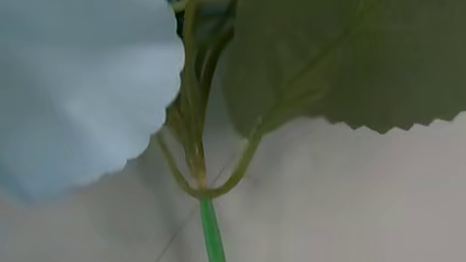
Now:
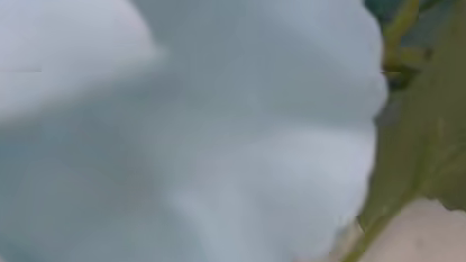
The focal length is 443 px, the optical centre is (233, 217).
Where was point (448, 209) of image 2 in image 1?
[330, 123]
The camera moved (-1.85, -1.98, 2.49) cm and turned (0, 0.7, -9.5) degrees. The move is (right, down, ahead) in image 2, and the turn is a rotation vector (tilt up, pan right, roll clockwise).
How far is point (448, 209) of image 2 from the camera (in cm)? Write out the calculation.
Same point in image 1: (330, 123)
Lens distortion: small
Corrected for the turn = (330, 123) rotated by (0, -0.7, 9.5) degrees = (338, 140)
Disparity in x = 338 - 448 = -110 px
Pixels from centre = 338 - 233 = 105 px
Depth = (focal length × move right - pixels from centre × move ahead) / disparity = (443 × (-1.85) - 105 × 2.49) / (-110) = (-819.55 - 261.45) / (-110) = -1081 / (-110) = 9.8 cm
